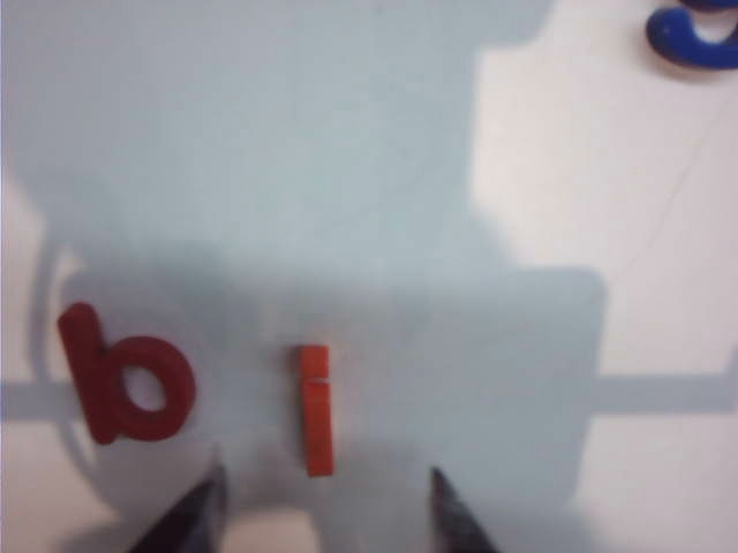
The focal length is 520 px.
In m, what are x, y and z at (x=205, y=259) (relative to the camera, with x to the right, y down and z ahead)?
(-0.034, -0.003, 0.106)

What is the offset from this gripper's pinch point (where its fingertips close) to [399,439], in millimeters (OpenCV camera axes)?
(15, 2, 28)

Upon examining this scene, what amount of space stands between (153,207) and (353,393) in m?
0.06

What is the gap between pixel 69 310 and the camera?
0.356 ft

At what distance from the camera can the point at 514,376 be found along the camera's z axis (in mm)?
119

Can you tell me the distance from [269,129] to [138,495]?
3.71 inches

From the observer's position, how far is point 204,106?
96 mm

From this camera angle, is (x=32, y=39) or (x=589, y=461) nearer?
(x=32, y=39)

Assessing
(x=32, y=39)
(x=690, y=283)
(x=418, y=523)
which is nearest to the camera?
(x=32, y=39)

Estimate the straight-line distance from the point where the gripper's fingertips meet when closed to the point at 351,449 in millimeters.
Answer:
30

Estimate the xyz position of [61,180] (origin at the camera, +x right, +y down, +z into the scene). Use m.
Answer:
(-0.059, -0.018, 0.100)

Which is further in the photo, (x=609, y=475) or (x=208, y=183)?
(x=609, y=475)

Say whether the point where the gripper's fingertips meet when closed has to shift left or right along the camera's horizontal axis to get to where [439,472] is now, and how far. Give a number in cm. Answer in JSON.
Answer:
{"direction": "right", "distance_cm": 2.1}

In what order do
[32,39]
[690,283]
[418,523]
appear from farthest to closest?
[418,523], [690,283], [32,39]

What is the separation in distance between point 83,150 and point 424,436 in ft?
0.31

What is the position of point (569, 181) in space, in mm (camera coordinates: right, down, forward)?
(38, -18, 103)

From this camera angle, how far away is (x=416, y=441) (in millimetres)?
125

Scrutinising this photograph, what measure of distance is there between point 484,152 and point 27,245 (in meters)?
0.09

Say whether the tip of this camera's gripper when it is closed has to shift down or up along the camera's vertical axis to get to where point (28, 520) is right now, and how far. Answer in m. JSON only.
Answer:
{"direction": "down", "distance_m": 0.024}

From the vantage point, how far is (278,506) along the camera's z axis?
130 millimetres

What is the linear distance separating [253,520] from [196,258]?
69 millimetres

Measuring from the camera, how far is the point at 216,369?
0.12 metres

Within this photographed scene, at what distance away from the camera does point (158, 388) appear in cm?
11.7

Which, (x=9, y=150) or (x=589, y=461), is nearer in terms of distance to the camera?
(x=9, y=150)

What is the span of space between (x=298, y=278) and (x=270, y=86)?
3.7cm

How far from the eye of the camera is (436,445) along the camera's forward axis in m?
0.12

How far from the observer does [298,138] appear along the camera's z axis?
3.86 inches
